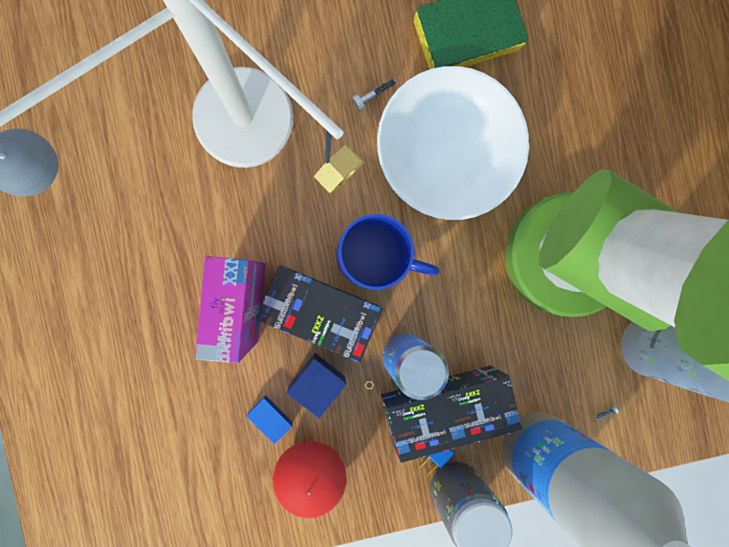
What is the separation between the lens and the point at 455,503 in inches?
25.04

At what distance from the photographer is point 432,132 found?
2.433 ft

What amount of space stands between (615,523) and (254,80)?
1.874 feet

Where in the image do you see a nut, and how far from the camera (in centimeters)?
(338, 169), 44.7 centimeters

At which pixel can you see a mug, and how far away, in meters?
[378, 252], 0.737 meters

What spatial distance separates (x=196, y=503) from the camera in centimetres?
72.7

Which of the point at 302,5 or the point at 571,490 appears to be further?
the point at 302,5

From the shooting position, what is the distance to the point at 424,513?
0.74 meters

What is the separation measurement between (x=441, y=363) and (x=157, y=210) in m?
0.37

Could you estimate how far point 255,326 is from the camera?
26.86 inches

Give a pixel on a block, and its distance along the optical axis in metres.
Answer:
(316,386), 0.684 metres

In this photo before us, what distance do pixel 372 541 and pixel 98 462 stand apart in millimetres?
991

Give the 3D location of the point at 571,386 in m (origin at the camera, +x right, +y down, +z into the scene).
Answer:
(0.249, 0.135, 0.757)

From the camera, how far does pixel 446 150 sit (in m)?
0.74

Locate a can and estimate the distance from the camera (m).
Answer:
(415, 366), 0.609 m

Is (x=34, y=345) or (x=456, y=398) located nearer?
(x=456, y=398)

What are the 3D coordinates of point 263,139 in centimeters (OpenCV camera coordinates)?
(-11.5, -15.3, 71.8)

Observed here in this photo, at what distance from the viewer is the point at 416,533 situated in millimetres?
1553

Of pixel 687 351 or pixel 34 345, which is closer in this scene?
pixel 687 351

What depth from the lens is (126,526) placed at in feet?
2.37

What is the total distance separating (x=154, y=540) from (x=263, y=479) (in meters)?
0.14
